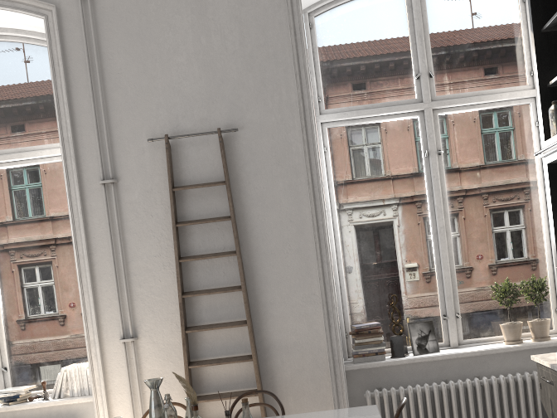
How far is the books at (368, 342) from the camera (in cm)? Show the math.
Edges: (352, 344), (383, 340)
True span ≈ 24.2 cm
Span in the image = √((383 - 352)² + (344 - 340)²) = 31 px
Focal length ≈ 740 px
Depth = focal length × true span / span in the image = 740 × 24.2 / 31 = 577.7 cm
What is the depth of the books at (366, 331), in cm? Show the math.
Edges: (348, 332), (382, 331)
True span ≈ 26.4 cm
Span in the image = √((382 - 348)² + (332 - 331)²) = 34 px
Depth = focal length × true span / span in the image = 740 × 26.4 / 34 = 574.6 cm
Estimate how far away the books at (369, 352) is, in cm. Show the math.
Edges: (352, 353), (385, 350)
True span ≈ 25.6 cm
Span in the image = √((385 - 352)² + (353 - 350)²) = 33 px
Depth = focal length × true span / span in the image = 740 × 25.6 / 33 = 574.1 cm
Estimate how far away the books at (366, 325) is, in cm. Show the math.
Edges: (350, 328), (381, 324)
True span ≈ 24.0 cm
Span in the image = √((381 - 350)² + (328 - 324)²) = 31 px
Depth = focal length × true span / span in the image = 740 × 24.0 / 31 = 572.9 cm
